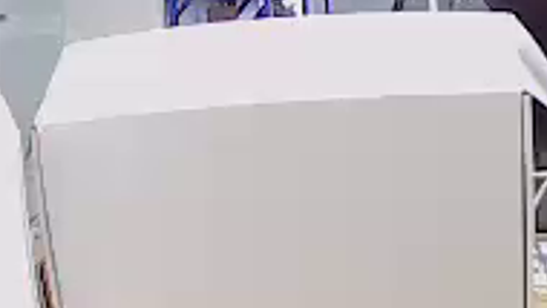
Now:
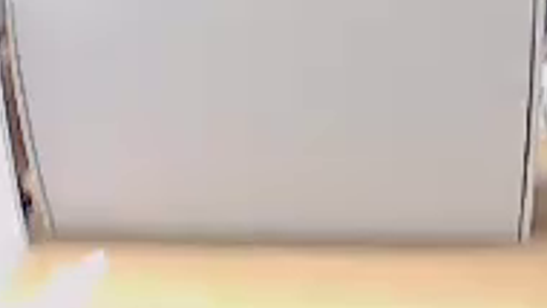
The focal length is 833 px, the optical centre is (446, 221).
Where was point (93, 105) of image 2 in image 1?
[113, 249]
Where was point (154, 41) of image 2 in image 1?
[170, 187]
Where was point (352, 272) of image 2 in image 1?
out of view
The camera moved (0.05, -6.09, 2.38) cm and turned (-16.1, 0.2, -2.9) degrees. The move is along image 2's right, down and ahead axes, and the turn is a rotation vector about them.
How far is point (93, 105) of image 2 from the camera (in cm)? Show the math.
Match in image 1: (113, 249)
Lens distortion: too large to triangulate
Estimated depth ~ 47.0 cm
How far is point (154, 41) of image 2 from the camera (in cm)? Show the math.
Match in image 1: (170, 187)
Lens distortion: too large to triangulate
Estimated depth ~ 44.7 cm
